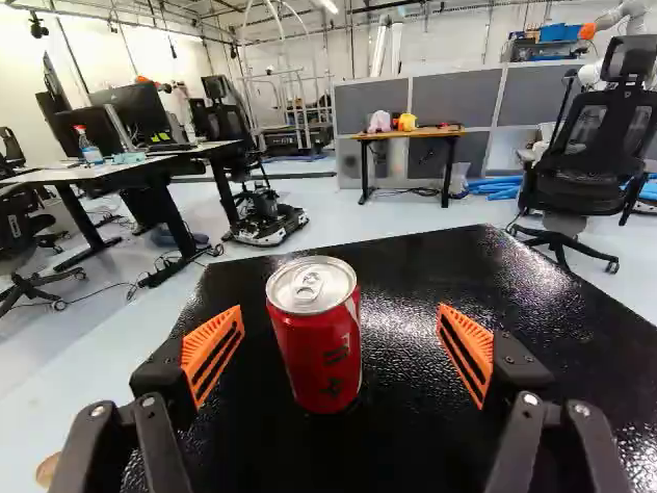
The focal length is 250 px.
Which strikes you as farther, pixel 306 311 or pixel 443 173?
pixel 443 173

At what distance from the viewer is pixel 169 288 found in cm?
174.2

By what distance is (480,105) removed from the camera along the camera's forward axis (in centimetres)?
250.5

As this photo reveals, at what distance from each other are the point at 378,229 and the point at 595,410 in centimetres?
218.2

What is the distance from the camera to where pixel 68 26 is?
189.82 inches

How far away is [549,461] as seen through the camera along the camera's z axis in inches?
5.32

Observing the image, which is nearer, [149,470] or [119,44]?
[149,470]

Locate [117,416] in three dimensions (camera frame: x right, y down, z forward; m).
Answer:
(-0.089, 0.072, 0.102)

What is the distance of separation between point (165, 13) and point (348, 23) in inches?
174.01

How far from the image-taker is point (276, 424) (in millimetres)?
178

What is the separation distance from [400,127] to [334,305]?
103.35 inches

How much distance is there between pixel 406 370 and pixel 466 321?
3.28 inches

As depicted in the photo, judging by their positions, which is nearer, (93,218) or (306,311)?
(306,311)

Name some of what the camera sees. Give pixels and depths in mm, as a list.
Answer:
- red drink can [315, 346]: 143 mm

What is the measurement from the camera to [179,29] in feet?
21.299

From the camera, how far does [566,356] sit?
195 millimetres

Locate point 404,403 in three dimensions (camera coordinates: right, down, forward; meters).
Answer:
(0.058, 0.119, 0.180)

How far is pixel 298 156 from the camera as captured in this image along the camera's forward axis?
5590mm
